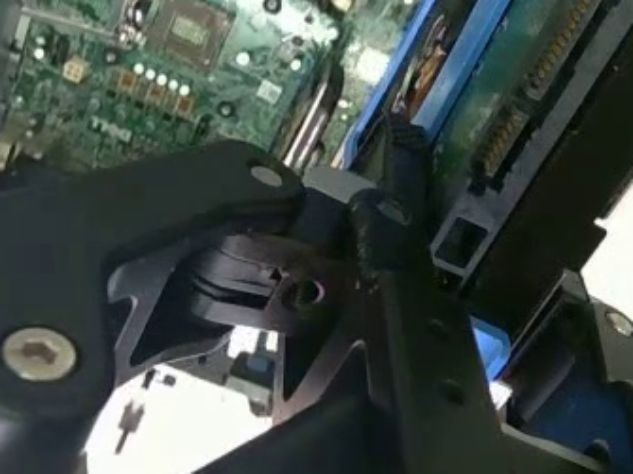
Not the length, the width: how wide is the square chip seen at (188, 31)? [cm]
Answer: Approximately 4.1 cm
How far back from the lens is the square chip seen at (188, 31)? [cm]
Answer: Approximately 44.7 cm
